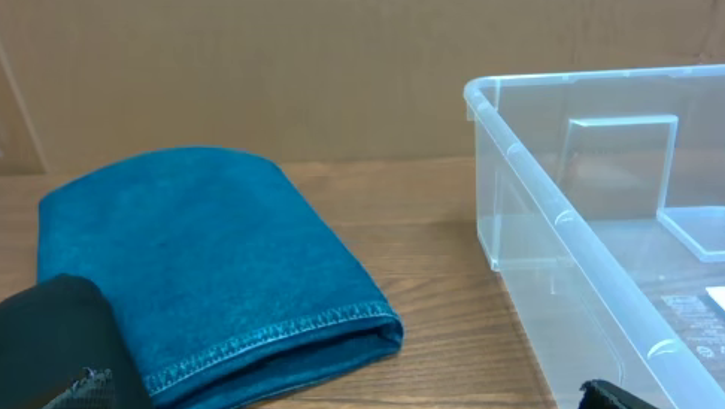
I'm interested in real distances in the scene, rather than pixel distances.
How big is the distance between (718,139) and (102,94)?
2.127 ft

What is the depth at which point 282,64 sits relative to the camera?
56.8cm

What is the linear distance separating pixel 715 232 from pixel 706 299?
0.102m

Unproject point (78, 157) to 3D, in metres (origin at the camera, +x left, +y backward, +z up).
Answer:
(0.371, -0.618, 0.061)

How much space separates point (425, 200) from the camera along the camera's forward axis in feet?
1.709

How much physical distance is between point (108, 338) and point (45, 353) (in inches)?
1.15

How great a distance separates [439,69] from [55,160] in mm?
502

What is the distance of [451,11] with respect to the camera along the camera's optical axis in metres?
0.546

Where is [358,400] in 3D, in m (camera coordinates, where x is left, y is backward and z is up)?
(0.003, -0.293, -0.121)

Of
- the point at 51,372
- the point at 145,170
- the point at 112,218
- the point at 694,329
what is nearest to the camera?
the point at 51,372

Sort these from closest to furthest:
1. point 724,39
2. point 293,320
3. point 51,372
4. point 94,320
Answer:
point 51,372
point 94,320
point 293,320
point 724,39

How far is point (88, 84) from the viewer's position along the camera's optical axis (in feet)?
1.885

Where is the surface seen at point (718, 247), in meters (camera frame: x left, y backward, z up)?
(-0.297, -0.412, -0.036)

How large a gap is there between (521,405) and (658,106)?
0.289 metres

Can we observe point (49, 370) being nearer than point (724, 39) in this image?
Yes

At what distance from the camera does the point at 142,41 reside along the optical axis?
1.813 ft

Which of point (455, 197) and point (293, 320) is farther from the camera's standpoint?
point (455, 197)

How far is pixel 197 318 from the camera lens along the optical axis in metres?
0.288

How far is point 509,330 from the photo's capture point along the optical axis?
13.53 inches

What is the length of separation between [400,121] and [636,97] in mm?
260

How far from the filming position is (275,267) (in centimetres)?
32.8

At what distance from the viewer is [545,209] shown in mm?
230

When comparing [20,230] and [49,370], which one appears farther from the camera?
[20,230]
